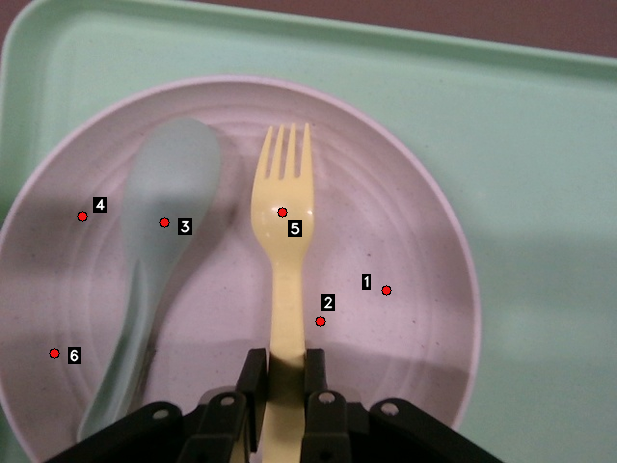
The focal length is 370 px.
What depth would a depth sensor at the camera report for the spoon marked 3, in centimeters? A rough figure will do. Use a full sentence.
The camera is separated from the spoon marked 3 by 15 centimetres.

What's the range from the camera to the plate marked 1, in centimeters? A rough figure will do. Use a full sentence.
The plate marked 1 sits 17 centimetres from the camera.

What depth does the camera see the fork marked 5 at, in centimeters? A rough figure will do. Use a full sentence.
In this image, the depth of the fork marked 5 is roughly 15 centimetres.

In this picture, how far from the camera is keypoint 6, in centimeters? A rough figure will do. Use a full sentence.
The depth of keypoint 6 is 16 centimetres.

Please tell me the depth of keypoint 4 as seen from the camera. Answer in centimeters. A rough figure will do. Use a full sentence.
Seen from the camera, keypoint 4 lies at a depth of 16 centimetres.

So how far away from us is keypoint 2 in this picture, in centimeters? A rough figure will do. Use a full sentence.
Keypoint 2 appears at a camera distance of 17 centimetres.

